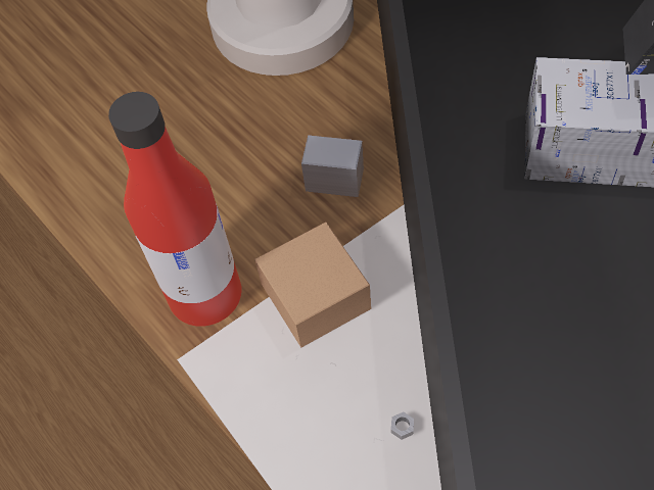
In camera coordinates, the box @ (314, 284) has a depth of 0.691 m.
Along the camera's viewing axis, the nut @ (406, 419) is 0.670 m out.
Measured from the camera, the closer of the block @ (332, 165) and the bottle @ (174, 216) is the bottle.
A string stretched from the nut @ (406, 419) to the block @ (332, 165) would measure 0.212 m.
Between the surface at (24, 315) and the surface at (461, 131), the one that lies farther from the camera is the surface at (24, 315).
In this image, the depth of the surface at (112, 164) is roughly 0.815 m.
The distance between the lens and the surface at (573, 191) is 0.764 m.
